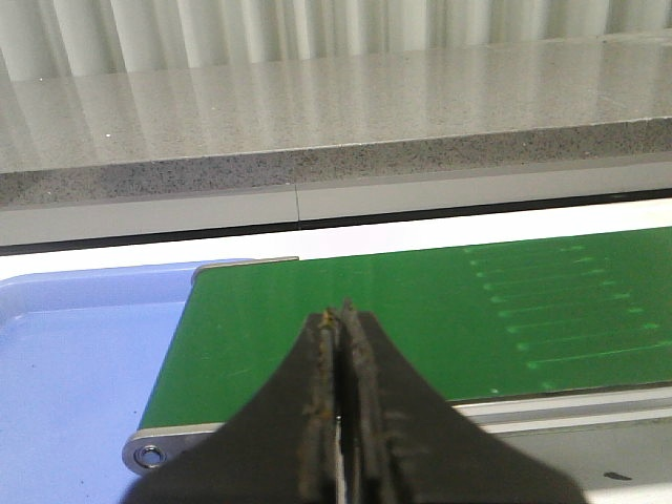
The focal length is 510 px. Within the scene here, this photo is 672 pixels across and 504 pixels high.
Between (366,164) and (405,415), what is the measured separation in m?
0.482

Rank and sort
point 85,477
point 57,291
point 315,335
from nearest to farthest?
point 315,335 < point 85,477 < point 57,291

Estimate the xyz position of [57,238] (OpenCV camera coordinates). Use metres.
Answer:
(-0.311, 0.011, 0.577)

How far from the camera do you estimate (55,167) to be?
0.540m

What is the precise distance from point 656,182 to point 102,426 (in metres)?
0.597

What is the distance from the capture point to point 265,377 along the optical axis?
0.906 feet

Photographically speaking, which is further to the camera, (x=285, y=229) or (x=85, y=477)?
(x=285, y=229)

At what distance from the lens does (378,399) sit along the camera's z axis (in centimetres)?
7.9

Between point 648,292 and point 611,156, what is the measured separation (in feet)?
0.957

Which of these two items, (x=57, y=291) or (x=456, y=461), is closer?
(x=456, y=461)

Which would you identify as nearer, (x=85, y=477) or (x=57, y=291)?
(x=85, y=477)

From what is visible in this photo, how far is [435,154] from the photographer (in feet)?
1.790

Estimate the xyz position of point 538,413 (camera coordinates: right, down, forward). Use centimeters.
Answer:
(9.8, 9.0, 25.2)

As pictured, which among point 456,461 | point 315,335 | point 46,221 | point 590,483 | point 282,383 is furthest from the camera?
point 46,221

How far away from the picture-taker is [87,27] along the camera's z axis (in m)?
0.989

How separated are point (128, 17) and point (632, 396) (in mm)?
1017

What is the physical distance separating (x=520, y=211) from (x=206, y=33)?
70.9cm

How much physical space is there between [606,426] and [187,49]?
3.166ft

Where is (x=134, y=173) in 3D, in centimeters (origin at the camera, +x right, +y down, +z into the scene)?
(-21.1, -5.8, 54.1)

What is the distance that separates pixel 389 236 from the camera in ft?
1.803

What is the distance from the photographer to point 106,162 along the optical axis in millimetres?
542

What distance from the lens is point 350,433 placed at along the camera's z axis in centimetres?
10.0

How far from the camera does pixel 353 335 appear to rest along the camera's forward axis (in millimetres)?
104
